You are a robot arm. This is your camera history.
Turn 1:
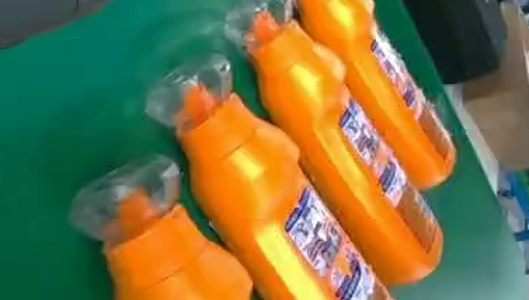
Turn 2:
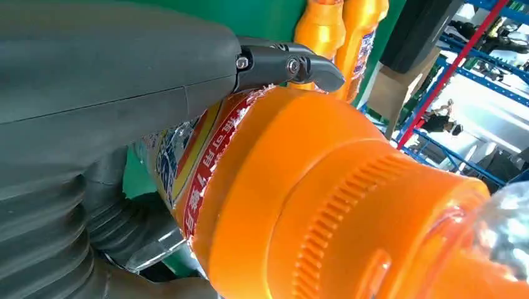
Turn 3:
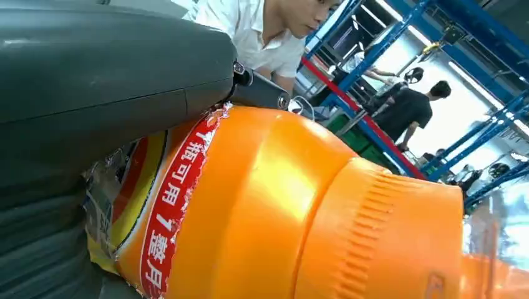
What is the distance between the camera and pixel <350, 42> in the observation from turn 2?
17.4 inches
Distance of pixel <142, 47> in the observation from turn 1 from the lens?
16.1 inches
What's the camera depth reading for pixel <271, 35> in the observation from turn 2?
14.5 inches
